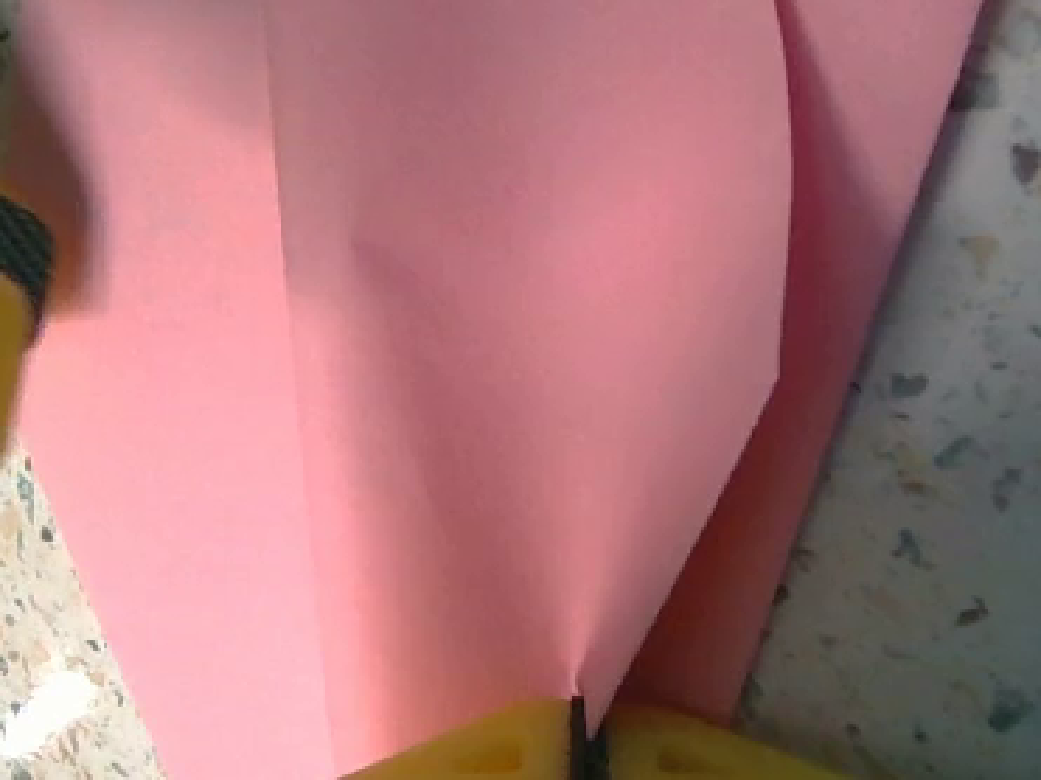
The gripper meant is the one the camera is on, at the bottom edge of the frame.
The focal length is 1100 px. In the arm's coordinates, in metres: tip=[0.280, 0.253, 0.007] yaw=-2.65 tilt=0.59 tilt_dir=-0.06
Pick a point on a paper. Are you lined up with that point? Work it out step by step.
Paper: pixel (500, 21)
Going straight down, the gripper lands at: (601, 748)
Gap right in the image ≈ -0.005 m
Gap up in the image ≈ 0.061 m
Image right, in the arm's axes = (cos(yaw), sin(yaw)) = (cos(-2.65), sin(-2.65)) = (-0.882, -0.472)
Image up, in the arm's axes = (-sin(yaw), cos(yaw)) = (0.472, -0.882)
Move = gap right * image right + gap up * image up = -0.005 * (-0.882, -0.472) + 0.061 * (0.472, -0.882) = (0.033, -0.051) m
Target = tip + move = (0.280, 0.253) + (0.033, -0.051) = (0.313, 0.202) m
Distance to move = sqrt(0.033^2 + (-0.051)^2) = 0.061 m
Lined up (within 0.02 m)? 0.061 >= 0.02, so no
